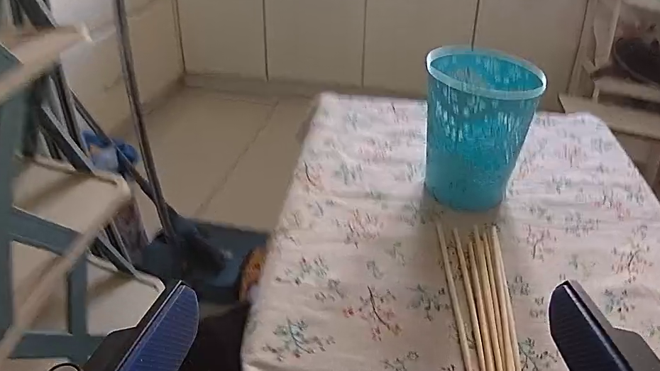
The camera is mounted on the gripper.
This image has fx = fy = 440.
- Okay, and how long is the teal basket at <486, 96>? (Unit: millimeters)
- 194 mm
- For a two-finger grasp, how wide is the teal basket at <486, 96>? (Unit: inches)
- 4.4 in
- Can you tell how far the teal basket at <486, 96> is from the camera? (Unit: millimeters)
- 415 mm
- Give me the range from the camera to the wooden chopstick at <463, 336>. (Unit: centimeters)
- 35.5 cm
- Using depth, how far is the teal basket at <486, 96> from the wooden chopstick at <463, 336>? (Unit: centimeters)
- 22.8 cm
